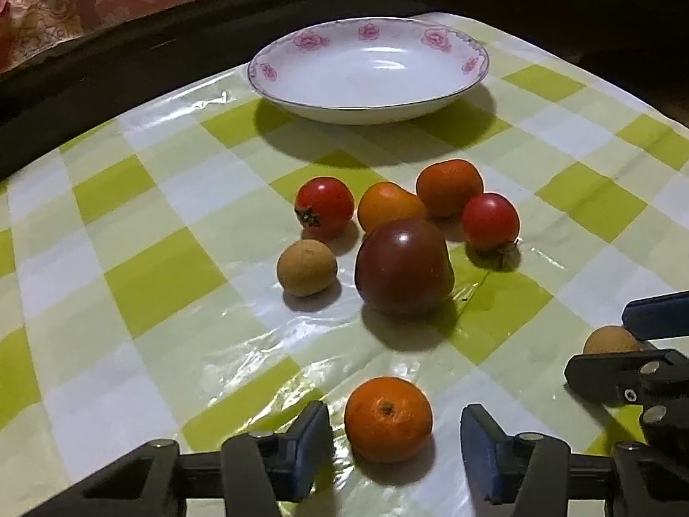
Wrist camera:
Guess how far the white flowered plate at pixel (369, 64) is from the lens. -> 35.0cm
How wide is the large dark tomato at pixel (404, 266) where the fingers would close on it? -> 4.0cm
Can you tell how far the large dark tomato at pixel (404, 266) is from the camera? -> 17.8cm
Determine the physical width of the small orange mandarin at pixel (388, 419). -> 3.0cm
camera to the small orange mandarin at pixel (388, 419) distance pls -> 14.4cm
